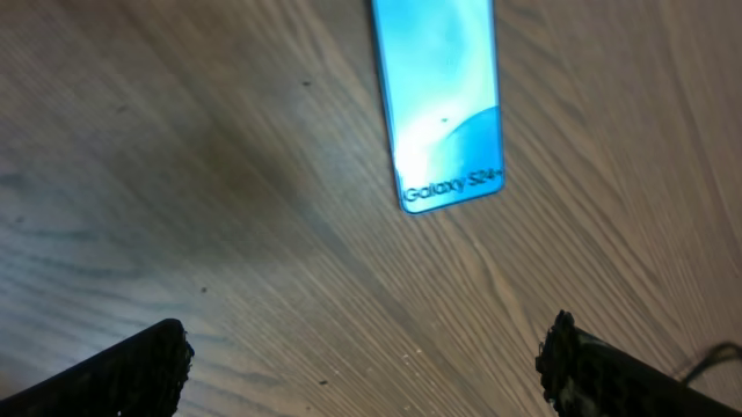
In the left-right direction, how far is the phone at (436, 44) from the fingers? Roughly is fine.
right by 4 centimetres
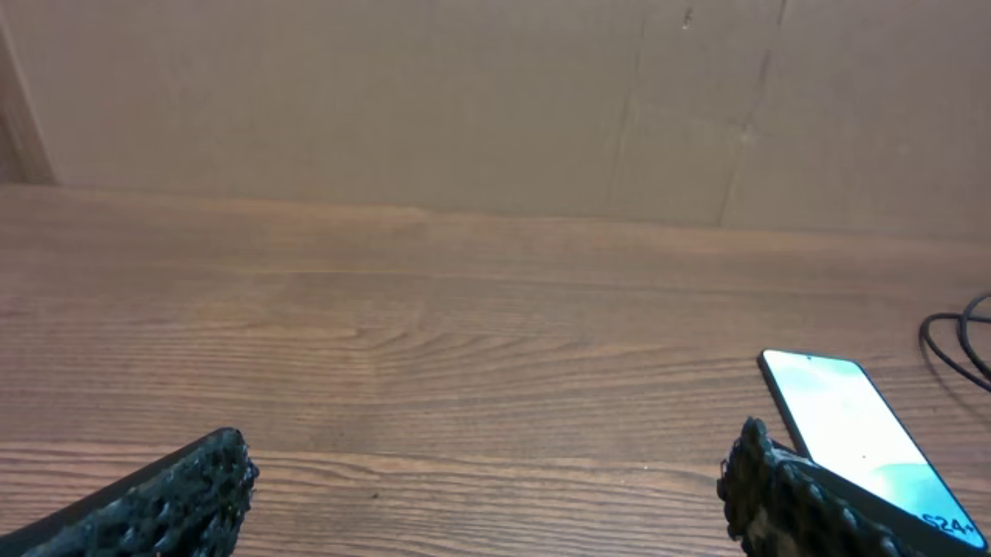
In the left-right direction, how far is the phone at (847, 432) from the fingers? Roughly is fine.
right by 23 centimetres
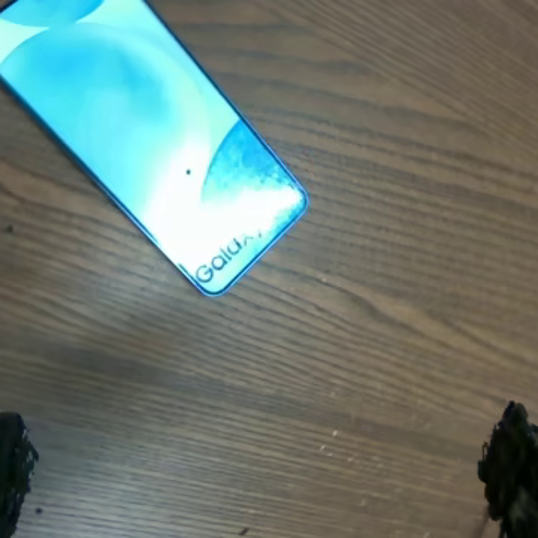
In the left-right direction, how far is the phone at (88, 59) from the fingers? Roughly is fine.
left by 8 centimetres
